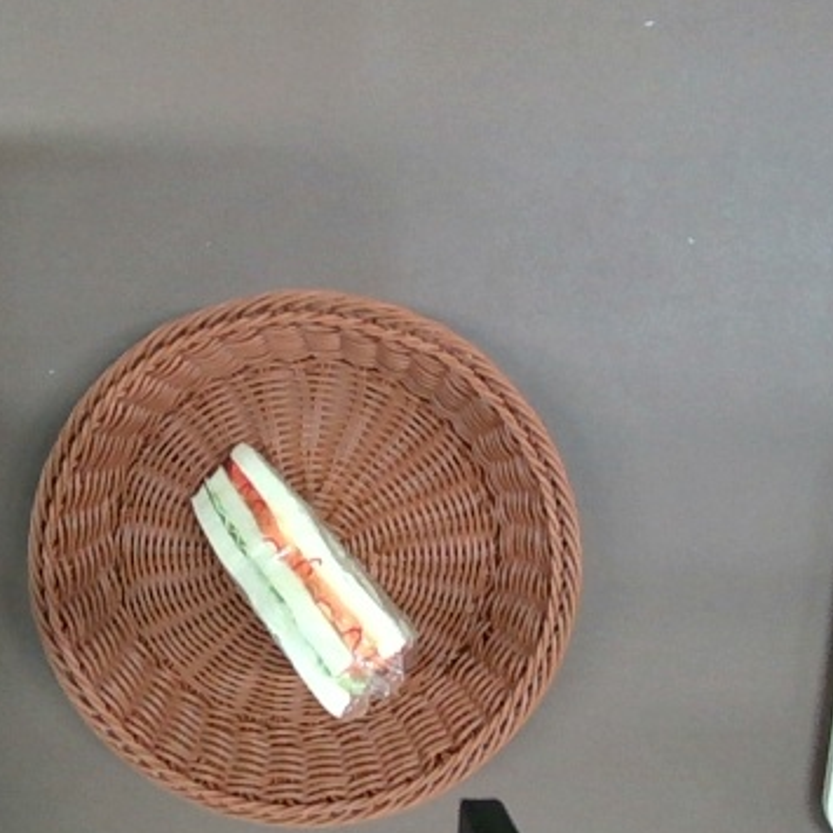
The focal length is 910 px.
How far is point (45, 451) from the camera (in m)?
0.528
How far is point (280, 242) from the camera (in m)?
0.513
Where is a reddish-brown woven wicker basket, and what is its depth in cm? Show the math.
Position in the image: (376, 409)
Edge pixels: (31, 558), (578, 558)
Size in the image = 578 − 31 = 547 px
True size ≈ 29.0 cm
Depth = focal length × true size ÷ size in the image = 910 × 29.0 ÷ 547 = 48.2 cm
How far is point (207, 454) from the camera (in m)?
0.515
